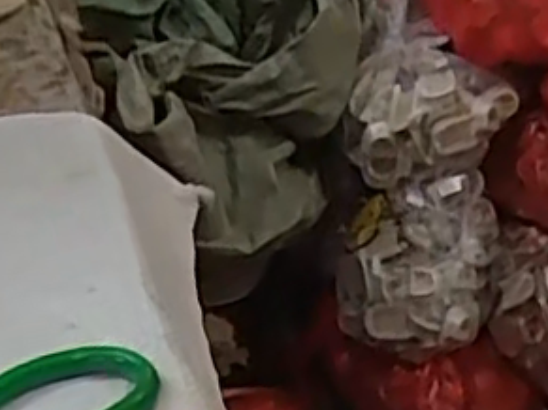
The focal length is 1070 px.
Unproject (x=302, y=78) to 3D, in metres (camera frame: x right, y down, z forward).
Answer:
(0.032, -0.141, 1.194)

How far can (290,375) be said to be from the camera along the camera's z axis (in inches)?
50.07

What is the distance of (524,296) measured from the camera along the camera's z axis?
1.210 meters

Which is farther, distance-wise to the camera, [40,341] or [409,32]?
[409,32]

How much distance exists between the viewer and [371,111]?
1230 millimetres

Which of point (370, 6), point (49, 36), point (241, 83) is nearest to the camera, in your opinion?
point (49, 36)

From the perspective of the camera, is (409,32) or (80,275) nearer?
(80,275)

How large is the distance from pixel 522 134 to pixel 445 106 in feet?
0.387

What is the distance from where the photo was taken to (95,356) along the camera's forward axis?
0.406m

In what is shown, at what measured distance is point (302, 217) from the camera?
1.255 meters

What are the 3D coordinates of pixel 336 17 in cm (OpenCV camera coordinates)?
(7.1, -21.2, 121.5)

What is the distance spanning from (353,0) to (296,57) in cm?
14.2

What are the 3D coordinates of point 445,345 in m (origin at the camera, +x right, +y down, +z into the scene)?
(0.200, 0.164, 1.234)

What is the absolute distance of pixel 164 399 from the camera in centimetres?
39.3

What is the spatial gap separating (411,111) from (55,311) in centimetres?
81.8

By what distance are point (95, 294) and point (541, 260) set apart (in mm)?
886

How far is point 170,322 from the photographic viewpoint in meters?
0.431

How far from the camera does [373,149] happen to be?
122.6cm

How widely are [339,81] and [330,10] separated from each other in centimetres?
8.4

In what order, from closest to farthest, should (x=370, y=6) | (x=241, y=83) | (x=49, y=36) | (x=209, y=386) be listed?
1. (x=209, y=386)
2. (x=49, y=36)
3. (x=241, y=83)
4. (x=370, y=6)

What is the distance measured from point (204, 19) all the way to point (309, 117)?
0.159m

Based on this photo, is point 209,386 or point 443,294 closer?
point 209,386

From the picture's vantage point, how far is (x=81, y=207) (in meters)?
0.493
